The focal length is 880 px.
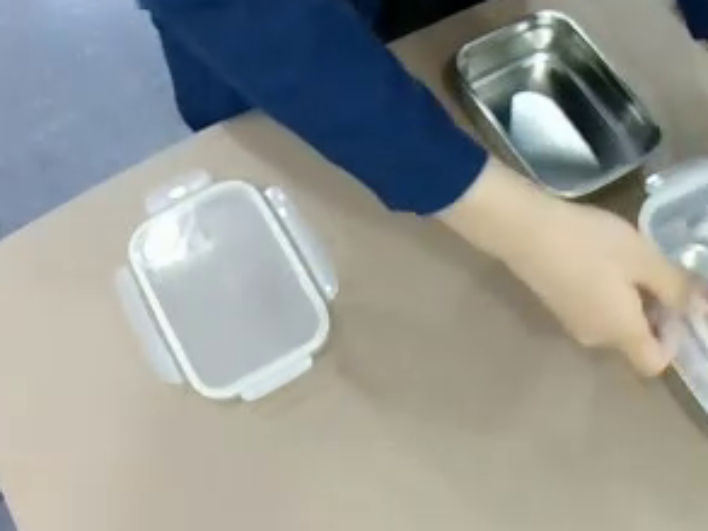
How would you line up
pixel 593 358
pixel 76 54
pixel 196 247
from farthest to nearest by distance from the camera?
1. pixel 76 54
2. pixel 196 247
3. pixel 593 358

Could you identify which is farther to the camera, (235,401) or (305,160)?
(305,160)

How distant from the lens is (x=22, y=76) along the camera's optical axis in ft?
6.711

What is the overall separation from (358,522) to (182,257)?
0.919 feet

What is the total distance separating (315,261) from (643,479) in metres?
0.331

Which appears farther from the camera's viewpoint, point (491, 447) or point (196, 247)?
point (196, 247)

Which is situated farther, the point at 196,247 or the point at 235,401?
the point at 196,247

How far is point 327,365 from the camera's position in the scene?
28.52 inches

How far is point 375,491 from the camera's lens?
0.677 meters

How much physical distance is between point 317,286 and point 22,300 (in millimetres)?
276

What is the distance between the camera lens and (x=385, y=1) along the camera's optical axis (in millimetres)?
828

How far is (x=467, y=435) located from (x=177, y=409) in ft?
0.792

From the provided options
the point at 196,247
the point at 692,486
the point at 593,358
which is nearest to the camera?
the point at 692,486

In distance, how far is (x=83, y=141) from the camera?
76.57 inches

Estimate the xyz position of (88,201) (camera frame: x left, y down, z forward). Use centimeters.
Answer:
(25.2, -6.3, 80.8)

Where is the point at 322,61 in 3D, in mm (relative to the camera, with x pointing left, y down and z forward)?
(23, -137, 579)

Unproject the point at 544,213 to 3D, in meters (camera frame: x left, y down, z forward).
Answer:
(-0.131, -0.037, 0.594)

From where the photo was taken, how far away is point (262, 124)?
2.720 ft

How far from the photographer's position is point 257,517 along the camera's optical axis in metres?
0.675

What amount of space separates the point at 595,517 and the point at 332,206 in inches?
13.92

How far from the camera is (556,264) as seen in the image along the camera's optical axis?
592 millimetres

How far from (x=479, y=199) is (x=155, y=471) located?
13.53 inches

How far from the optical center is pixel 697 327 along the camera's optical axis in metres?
0.612
